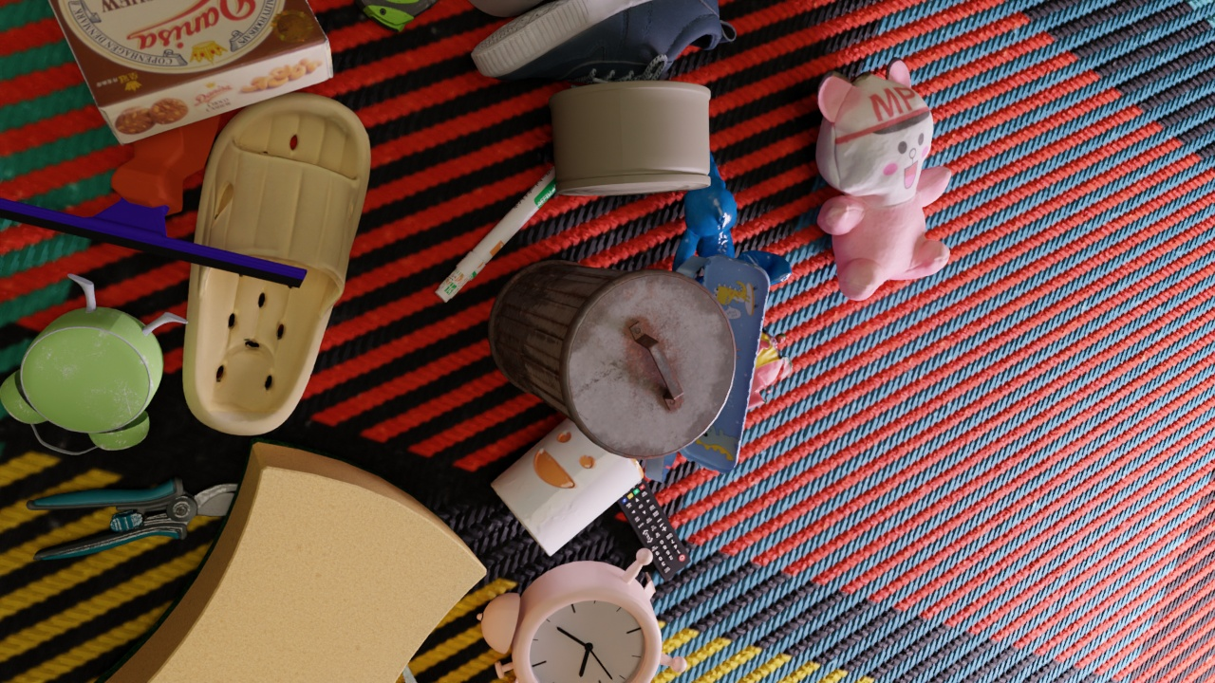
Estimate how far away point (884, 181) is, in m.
0.781
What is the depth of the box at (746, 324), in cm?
75.2
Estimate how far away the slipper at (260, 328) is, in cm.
62.6
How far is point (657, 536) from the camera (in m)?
0.809
